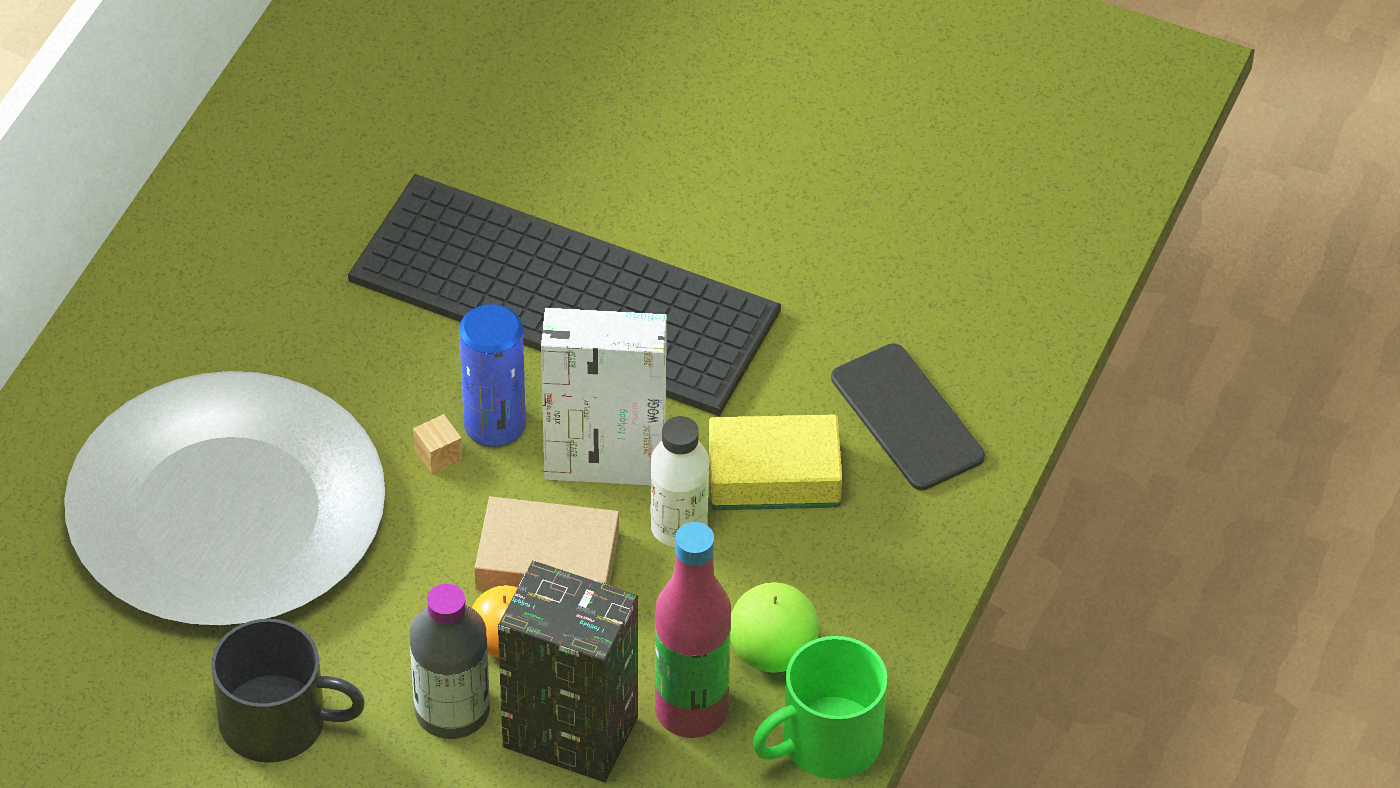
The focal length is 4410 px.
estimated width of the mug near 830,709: 0.08 m
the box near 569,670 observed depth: 3.45 m
